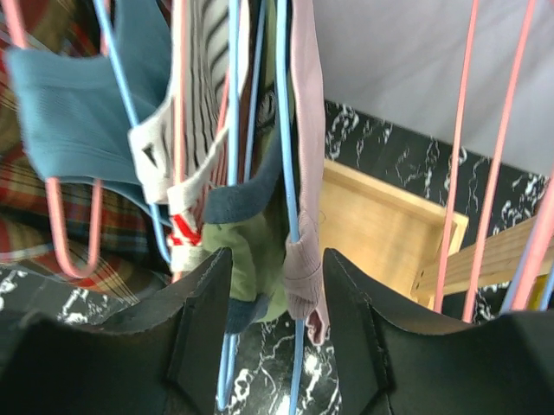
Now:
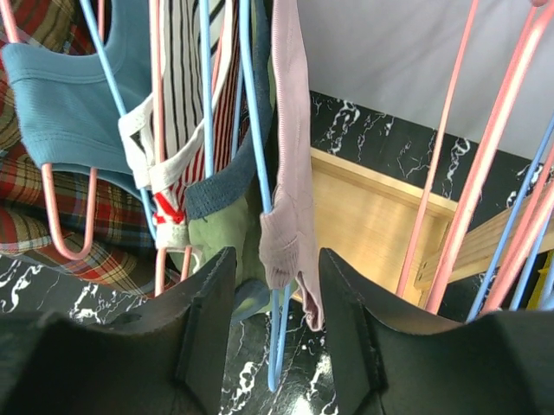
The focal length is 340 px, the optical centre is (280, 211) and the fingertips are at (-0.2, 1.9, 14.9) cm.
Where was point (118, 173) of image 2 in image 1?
[123, 183]
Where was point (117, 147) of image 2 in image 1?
[124, 156]
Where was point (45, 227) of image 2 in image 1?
[42, 236]
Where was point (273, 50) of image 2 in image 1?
[293, 64]
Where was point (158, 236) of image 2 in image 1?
[174, 258]
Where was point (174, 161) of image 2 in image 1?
[194, 181]
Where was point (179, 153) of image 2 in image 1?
[199, 172]
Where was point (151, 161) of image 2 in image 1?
[163, 175]
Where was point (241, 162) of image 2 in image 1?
[263, 176]
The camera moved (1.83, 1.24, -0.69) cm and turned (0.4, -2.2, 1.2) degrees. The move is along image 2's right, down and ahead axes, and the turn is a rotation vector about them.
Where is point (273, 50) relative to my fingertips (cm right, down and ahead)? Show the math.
Same point in image 1: (293, 64)
Lens distortion: small
With the camera's turn undone = (293, 64) rotated by (-0.4, 2.2, -1.2) degrees = (303, 66)
Shift in x = 303 − 273 = 30 px
Pixels from centre = 303 − 280 = 23 px
Depth = (focal length × move right − pixels from centre × move ahead) ÷ shift = (340 × 1.83 − 23 × (-0.69)) ÷ 30 = (622.2 − (-15.87)) ÷ 30 = 638.07 ÷ 30 = 21.3 cm
Right of the camera = (x − centre x) × depth ÷ focal length = (273 − 280) × 21.3 ÷ 340 = -0.4 cm
Down from the camera = (y − centre y) × depth ÷ focal length = (50 − 211) × 21.3 ÷ 340 = -10.1 cm
Offset = (right, down, depth) − fingertips = (-0.4, -10.1, 21.3) − (-0.2, 1.9, 14.9) = (-0.2, -12.0, 6.4) cm
Would closing now pinch that exact spot? no
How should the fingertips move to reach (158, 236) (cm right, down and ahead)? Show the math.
Same point in image 1: (174, 258)
Lens distortion: small
With the camera's turn undone = (174, 258) rotated by (-0.4, 2.2, -1.2) degrees = (189, 262)
Shift in x = 189 − 158 = 31 px
Pixels from centre = 189 − 280 = -91 px
Depth = (focal length × move right − pixels from centre × move ahead) ÷ shift = (340 × 1.83 − (-91) × (-0.69)) ÷ 31 = (622.2 − 62.79) ÷ 31 = 559.41 ÷ 31 = 18.0 cm
Right of the camera = (x − centre x) × depth ÷ focal length = (158 − 280) × 18.0 ÷ 340 = -6.5 cm
Down from the camera = (y − centre y) × depth ÷ focal length = (236 − 211) × 18.0 ÷ 340 = 1.3 cm
Offset = (right, down, depth) − fingertips = (-6.5, 1.3, 18.0) − (-0.2, 1.9, 14.9) = (-6.3, -0.6, 3.1) cm
Would closing now pinch that exact spot? no
